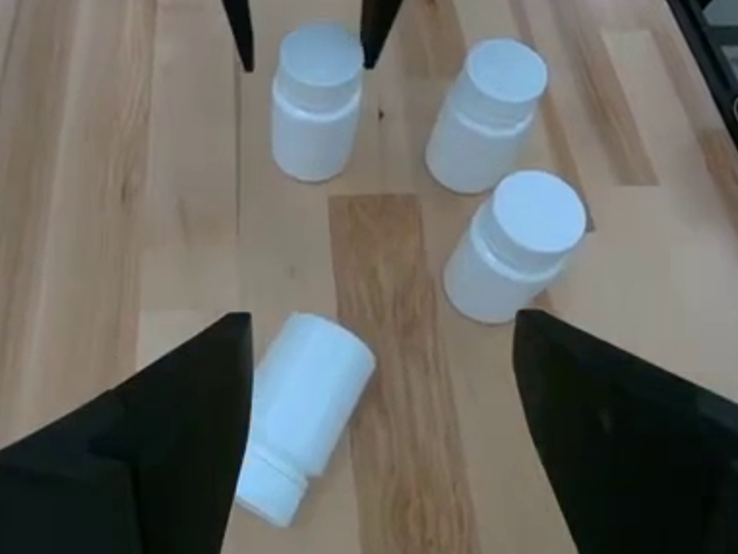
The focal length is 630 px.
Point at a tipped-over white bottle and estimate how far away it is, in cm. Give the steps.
Pixel: (318, 363)
Endpoints: (246, 509), (337, 327)
Span in pixels = √((337 − 246)² + (509 − 327)²) = 203 px
Real span ≈ 7.0 cm
Distance = focal length × real span / span in pixels = 630 × 7.0 / 203 = 21.7 cm
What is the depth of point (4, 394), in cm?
25.3
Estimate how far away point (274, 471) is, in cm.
21.5
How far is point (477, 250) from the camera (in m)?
0.25
